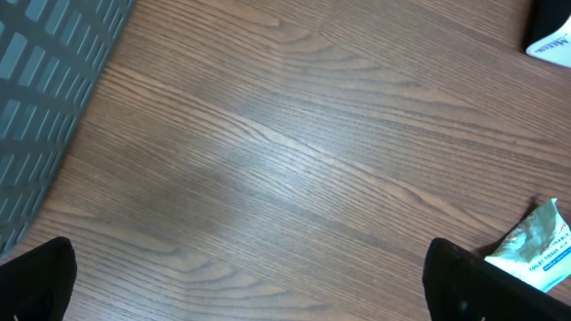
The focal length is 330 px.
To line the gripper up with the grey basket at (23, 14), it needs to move 12 centimetres left.
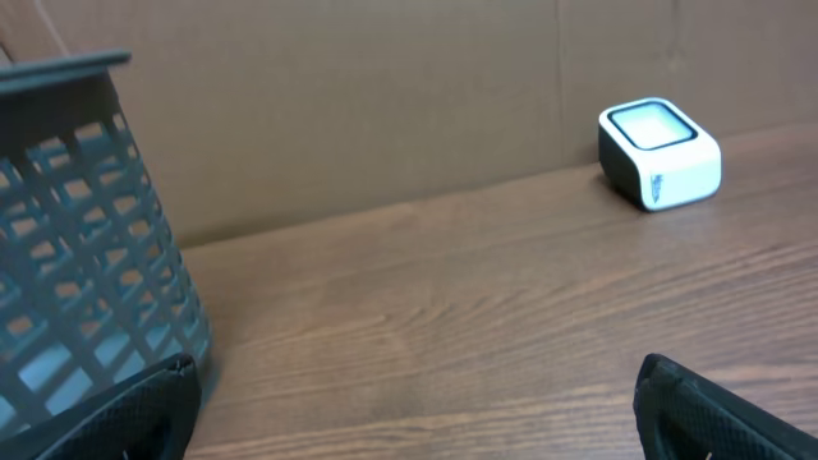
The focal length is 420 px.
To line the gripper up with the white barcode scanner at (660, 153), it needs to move 26 centimetres right.
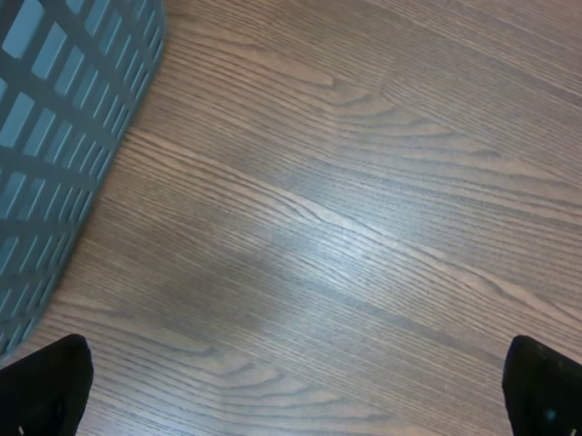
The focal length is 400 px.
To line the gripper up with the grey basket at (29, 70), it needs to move 12 centimetres left.
